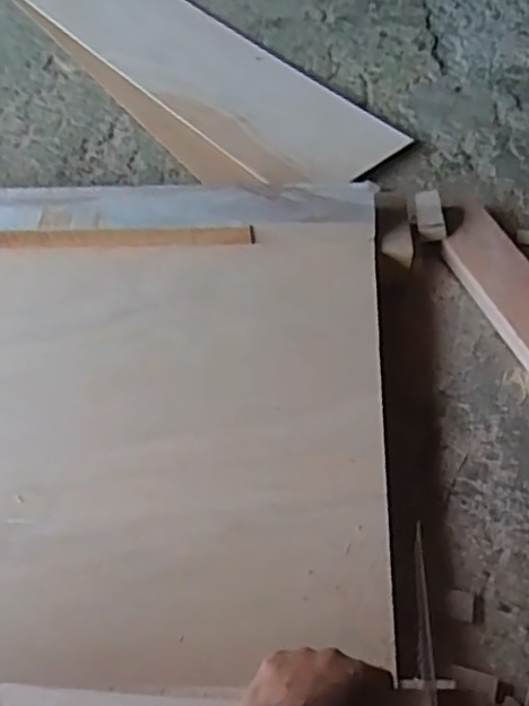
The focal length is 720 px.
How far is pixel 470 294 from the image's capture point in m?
0.922

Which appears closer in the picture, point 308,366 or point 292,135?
point 308,366

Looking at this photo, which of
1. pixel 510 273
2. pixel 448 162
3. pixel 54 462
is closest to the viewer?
pixel 54 462

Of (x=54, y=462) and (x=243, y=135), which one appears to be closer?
(x=54, y=462)

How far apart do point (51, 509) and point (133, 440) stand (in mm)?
119

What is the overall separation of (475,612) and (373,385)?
0.267 m

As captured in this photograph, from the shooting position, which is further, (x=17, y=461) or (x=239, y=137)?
(x=239, y=137)

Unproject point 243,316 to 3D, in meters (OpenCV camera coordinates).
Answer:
(-0.024, -0.042, 0.897)

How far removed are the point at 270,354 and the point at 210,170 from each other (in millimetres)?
416

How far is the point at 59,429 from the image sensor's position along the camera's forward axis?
826mm

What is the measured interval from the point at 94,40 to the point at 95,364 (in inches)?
31.76

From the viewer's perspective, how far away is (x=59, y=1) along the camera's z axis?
1529mm

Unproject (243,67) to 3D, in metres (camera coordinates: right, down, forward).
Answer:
(-0.033, -0.495, 1.346)

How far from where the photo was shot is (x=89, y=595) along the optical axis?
681 mm

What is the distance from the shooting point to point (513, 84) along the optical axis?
1259 millimetres

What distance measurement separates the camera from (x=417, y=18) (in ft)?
4.620

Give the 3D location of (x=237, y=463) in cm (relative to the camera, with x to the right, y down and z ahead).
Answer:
(-2.9, 12.2, 78.7)

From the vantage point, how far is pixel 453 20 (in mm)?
1393

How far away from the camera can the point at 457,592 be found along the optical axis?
2.275ft

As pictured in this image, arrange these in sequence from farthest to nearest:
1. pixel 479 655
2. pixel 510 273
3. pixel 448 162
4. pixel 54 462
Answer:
pixel 448 162
pixel 510 273
pixel 54 462
pixel 479 655

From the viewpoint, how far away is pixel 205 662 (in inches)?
24.69

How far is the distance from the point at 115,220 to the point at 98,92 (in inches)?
18.19

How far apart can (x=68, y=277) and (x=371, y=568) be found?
0.533 metres
